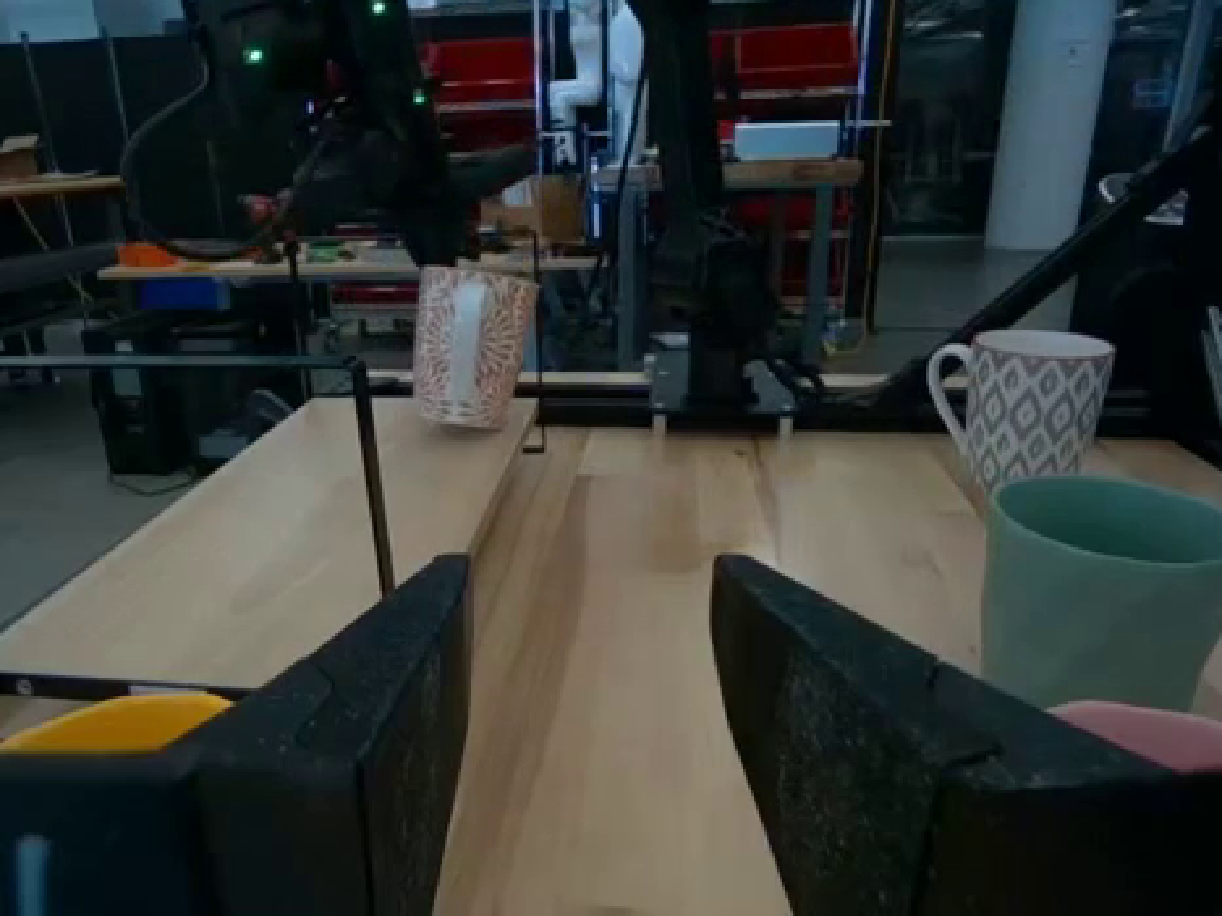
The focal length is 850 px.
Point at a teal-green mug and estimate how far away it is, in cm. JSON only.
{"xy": [1113, 579], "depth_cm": 30.5}
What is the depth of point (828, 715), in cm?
7.6
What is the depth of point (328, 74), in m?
0.532
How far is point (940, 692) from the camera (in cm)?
7.0
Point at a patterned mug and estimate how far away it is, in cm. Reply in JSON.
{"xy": [474, 302], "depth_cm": 57.9}
